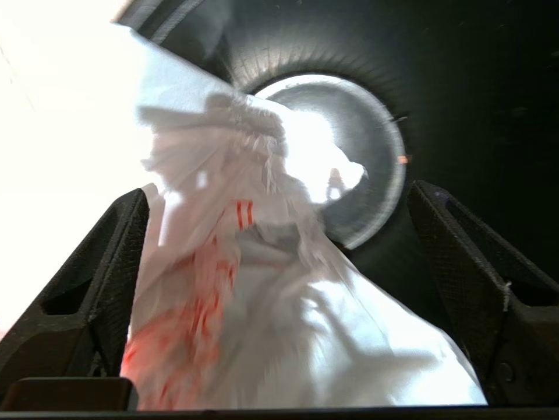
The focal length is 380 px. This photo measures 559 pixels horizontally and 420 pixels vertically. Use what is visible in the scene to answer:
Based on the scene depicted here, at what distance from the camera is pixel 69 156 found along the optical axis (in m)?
0.396

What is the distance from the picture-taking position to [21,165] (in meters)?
0.395

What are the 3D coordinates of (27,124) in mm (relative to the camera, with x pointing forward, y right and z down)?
(383, -271, -92)

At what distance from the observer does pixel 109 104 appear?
38.4 centimetres

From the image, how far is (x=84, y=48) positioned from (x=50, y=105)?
0.071 metres

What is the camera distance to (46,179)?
15.80 inches

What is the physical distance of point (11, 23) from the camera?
35.6cm

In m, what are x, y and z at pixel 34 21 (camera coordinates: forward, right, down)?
(0.358, -0.245, -0.188)

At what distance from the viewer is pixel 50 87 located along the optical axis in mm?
376

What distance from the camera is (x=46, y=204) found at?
1.342 ft

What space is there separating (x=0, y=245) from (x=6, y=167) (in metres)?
0.096

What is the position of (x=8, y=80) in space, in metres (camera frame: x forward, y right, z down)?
(0.370, -0.283, -0.135)

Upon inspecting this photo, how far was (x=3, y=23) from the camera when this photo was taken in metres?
0.355

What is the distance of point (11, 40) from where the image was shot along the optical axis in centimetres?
36.0
